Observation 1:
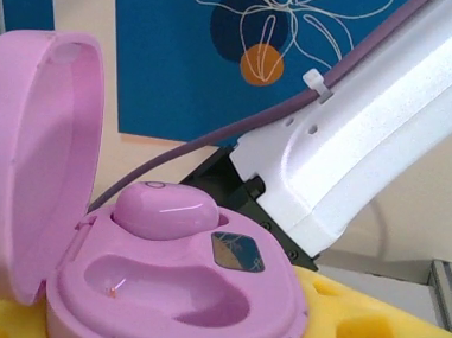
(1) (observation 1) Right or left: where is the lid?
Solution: Left.
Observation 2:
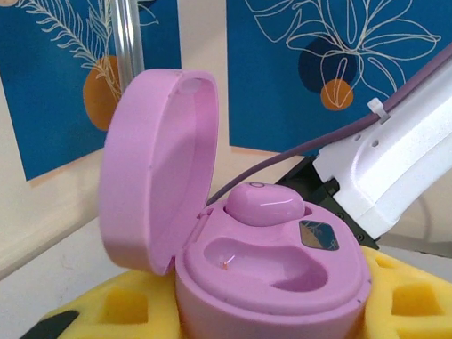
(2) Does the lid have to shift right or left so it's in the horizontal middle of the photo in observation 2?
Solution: Right.
